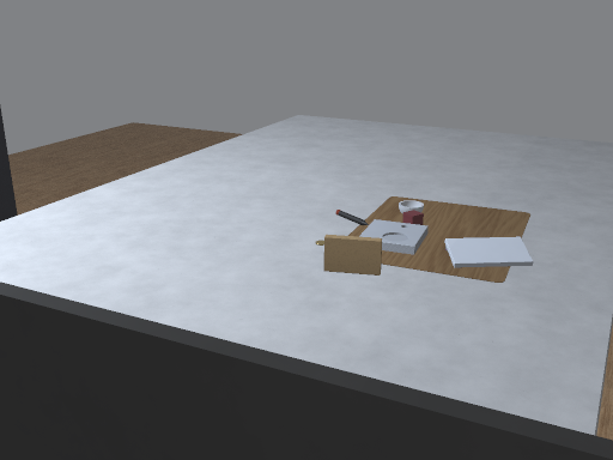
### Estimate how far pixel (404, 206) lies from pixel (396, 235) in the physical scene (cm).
16

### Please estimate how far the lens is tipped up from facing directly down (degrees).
70

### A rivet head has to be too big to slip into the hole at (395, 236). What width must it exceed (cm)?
5

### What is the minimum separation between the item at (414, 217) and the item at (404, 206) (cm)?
4

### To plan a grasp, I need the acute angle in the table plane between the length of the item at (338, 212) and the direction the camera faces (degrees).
35

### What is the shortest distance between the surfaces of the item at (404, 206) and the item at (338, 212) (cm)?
10

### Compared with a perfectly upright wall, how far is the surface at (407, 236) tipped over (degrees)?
85

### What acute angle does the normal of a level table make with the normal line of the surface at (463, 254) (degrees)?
16

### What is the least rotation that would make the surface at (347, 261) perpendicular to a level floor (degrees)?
0

